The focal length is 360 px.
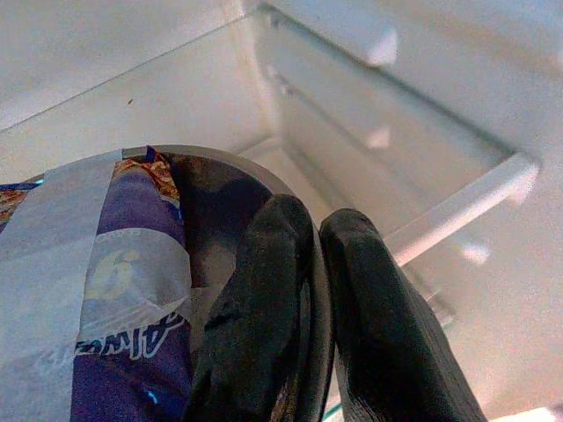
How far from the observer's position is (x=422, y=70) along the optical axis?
0.154m

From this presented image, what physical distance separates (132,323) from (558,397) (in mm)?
238

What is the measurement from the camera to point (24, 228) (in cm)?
12.3

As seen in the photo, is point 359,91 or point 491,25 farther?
point 359,91

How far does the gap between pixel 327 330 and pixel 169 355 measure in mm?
43

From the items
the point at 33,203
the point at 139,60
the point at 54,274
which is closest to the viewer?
the point at 54,274

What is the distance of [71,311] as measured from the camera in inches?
3.76

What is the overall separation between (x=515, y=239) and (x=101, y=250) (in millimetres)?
170

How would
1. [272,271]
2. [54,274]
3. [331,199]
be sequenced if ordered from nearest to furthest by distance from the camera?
[272,271] → [54,274] → [331,199]

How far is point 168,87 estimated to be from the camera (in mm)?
293

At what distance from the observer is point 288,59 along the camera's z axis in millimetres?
257

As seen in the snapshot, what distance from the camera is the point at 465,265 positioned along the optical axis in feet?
0.678

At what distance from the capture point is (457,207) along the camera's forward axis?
0.138 metres

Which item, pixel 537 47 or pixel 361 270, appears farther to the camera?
pixel 537 47

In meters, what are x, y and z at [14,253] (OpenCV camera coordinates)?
(-0.084, 0.015, 0.112)

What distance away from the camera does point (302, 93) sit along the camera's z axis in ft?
0.881

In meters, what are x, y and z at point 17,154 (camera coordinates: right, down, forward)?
(-0.198, -0.040, 0.267)

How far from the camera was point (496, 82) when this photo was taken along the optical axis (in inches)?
5.04

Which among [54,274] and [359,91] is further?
[359,91]

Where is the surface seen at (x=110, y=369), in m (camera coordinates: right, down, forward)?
(-0.041, 0.039, 0.086)

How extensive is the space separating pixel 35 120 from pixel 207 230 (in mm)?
193

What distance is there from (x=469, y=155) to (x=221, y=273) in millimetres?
120

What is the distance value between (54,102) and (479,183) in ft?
0.918
